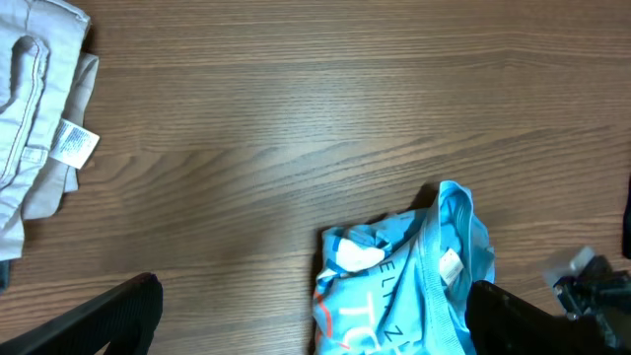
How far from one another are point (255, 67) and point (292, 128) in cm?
7.7

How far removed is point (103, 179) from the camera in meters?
0.327

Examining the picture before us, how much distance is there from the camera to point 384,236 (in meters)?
0.357

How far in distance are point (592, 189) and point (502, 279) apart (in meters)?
0.179

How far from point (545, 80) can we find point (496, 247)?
8.96 inches

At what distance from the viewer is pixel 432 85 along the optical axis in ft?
1.272

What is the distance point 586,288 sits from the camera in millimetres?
223

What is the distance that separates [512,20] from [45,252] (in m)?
0.597

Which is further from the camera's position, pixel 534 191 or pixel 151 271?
pixel 534 191

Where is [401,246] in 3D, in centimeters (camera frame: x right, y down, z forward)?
(9.3, 7.4, 35.1)

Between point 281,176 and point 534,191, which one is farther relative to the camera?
point 534,191

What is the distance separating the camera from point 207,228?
347 millimetres

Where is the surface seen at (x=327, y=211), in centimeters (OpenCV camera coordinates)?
(1.3, 3.8, 37.0)

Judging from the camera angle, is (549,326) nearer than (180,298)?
Yes

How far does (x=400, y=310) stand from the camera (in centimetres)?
32.7

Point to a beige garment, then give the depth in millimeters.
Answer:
(39, 109), 275 millimeters

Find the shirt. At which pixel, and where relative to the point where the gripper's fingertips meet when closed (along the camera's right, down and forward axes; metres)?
(404, 286), offset (0.091, 0.077, 0.231)

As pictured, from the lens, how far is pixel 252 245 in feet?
1.169

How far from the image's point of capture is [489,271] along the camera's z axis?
1.119ft
